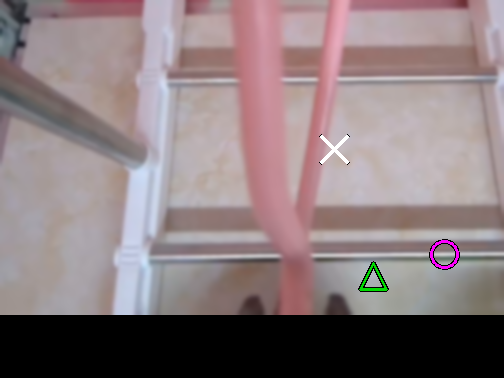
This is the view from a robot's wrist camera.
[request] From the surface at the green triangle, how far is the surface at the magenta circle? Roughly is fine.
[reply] around 3 inches
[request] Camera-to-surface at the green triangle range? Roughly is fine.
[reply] around 17 inches
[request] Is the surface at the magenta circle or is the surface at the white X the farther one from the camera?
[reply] the surface at the white X
